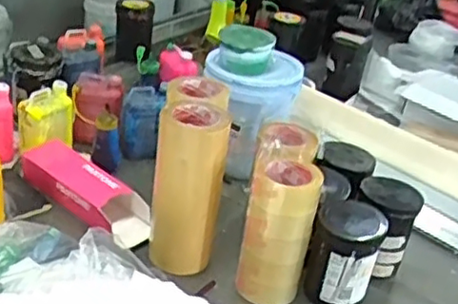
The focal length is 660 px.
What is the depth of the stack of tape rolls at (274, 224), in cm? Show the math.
Edges: (292, 159), (260, 303)
Physical size ≈ 25.2 cm
Size in the image = sqrt((292 - 260)^2 + (303 - 159)^2) = 148 px
Distance = focal length * physical size / size in the image = 660 * 25.2 / 148 = 112.4 cm
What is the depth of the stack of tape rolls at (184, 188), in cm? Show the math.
Edges: (197, 100), (179, 276)
Physical size ≈ 30.5 cm
Size in the image = sqrt((197 - 179)^2 + (276 - 100)^2) = 177 px
Distance = focal length * physical size / size in the image = 660 * 30.5 / 177 = 113.7 cm
